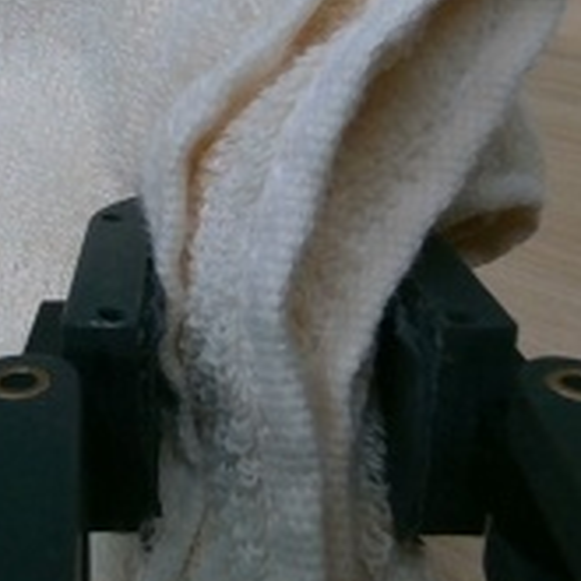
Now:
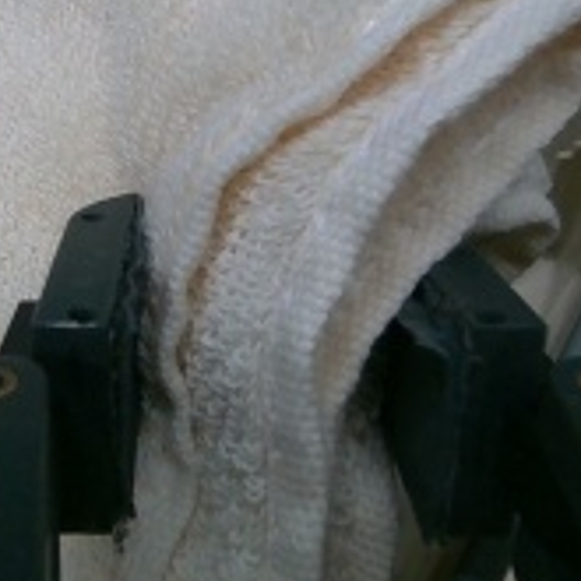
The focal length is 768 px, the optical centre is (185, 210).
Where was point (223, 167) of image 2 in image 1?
moved
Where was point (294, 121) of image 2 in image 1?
moved
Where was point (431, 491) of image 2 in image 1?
on the gripper
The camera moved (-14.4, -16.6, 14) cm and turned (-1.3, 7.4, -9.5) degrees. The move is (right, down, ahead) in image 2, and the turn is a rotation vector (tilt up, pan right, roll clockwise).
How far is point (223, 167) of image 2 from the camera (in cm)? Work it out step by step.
Same point in image 1: it moved, so can't triangulate
Depth by eye ≈ 8.2 cm
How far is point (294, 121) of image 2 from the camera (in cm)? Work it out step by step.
Same point in image 1: it moved, so can't triangulate
Depth by eye ≈ 8.1 cm
